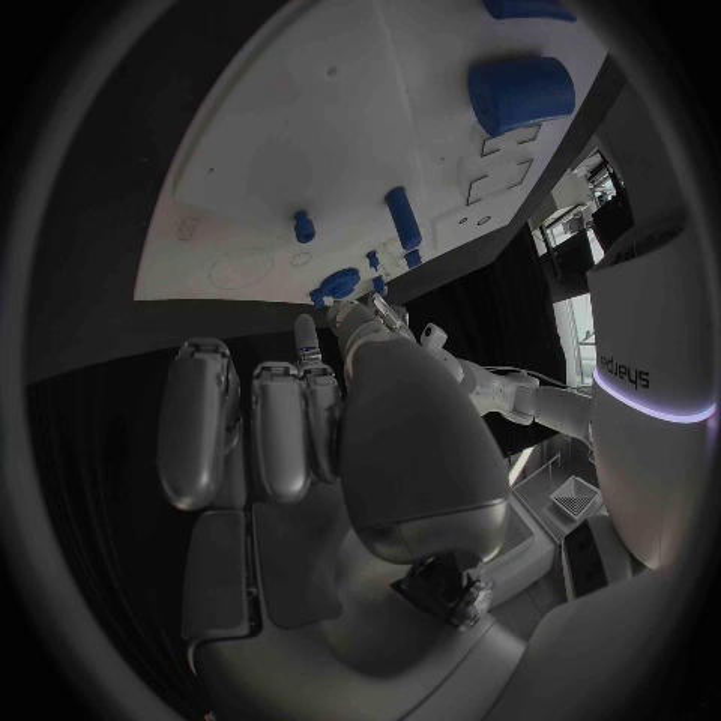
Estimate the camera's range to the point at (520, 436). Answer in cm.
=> The point at (520, 436) sits about 110.5 cm away.
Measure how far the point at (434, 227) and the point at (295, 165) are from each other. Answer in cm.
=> 20.4 cm
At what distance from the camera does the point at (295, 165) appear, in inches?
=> Approximately 3.3 in.
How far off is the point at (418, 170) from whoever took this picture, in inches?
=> The point at (418, 170) sits about 4.5 in away.
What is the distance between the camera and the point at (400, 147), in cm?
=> It's roughly 9.2 cm from the lens.
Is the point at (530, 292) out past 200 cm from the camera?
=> No.
